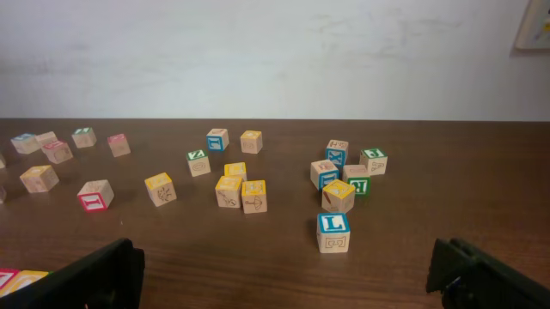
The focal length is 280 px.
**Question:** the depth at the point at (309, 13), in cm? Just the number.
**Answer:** 52.1

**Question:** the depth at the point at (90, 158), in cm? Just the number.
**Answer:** 52.3

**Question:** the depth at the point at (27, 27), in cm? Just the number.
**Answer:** 61.3

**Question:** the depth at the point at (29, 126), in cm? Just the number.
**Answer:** 68.4

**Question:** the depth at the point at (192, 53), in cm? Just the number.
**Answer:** 58.9

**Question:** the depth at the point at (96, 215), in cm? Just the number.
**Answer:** 37.7

